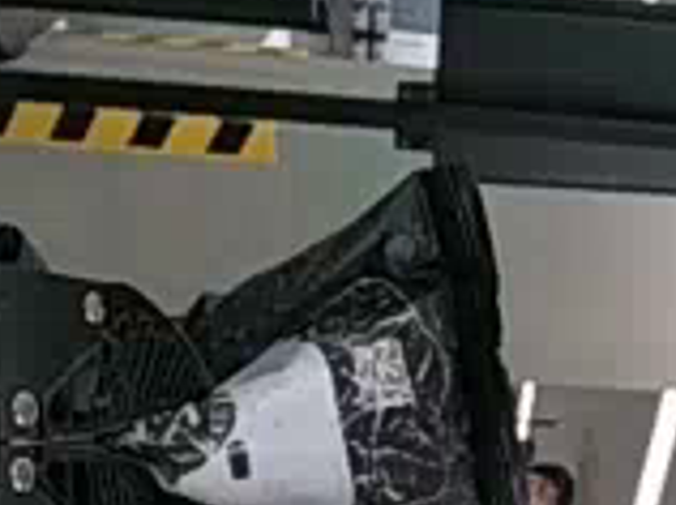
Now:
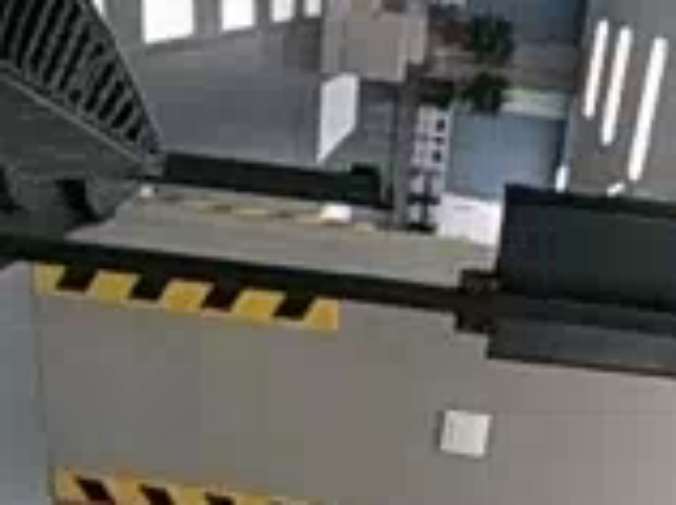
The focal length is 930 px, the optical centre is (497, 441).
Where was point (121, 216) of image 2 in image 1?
[35, 52]
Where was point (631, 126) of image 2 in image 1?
out of view
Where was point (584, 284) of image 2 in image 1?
[529, 91]
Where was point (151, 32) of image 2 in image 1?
out of view
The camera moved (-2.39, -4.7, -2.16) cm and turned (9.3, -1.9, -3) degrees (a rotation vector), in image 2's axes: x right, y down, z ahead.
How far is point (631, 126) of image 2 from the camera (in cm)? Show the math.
Same point in image 1: out of view, so can't triangulate
Depth by eye ≈ 890.6 cm
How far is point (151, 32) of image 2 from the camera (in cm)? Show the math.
Same point in image 1: out of view, so can't triangulate
Depth by eye ≈ 302.8 cm
